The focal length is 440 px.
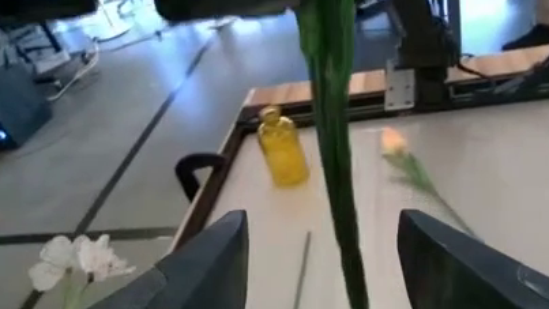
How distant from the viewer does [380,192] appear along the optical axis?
2.147ft

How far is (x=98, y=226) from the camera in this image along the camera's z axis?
90.29 inches

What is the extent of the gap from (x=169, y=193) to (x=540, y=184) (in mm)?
2008

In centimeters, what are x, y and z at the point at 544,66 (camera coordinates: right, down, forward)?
(43.5, -14.3, 69.8)

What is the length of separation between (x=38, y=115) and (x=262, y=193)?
3536mm

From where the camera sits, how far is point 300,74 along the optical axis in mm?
3079

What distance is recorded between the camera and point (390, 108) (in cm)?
79.1

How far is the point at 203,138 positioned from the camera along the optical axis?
273.8 cm

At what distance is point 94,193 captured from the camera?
101.04 inches

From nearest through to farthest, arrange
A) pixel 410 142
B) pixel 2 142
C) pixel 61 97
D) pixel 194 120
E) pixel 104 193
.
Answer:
pixel 410 142 → pixel 104 193 → pixel 194 120 → pixel 2 142 → pixel 61 97

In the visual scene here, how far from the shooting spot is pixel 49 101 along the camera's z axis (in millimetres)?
4058

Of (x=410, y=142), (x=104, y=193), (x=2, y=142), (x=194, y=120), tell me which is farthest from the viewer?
(x=2, y=142)

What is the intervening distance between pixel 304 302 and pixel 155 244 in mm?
1636

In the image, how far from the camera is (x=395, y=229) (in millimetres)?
591

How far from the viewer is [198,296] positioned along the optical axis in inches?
2.60

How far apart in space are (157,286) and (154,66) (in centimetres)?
418.9

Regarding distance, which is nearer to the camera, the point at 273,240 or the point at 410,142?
the point at 273,240

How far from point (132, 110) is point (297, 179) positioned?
293.0 centimetres

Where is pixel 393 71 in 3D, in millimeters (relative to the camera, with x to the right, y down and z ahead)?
(213, -149, 789)

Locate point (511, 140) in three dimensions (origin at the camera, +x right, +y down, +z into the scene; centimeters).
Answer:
(36.0, -2.1, 66.1)

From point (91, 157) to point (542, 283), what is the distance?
10.317 ft

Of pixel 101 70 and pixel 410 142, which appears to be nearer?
pixel 410 142

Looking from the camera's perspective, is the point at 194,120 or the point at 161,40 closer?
the point at 194,120
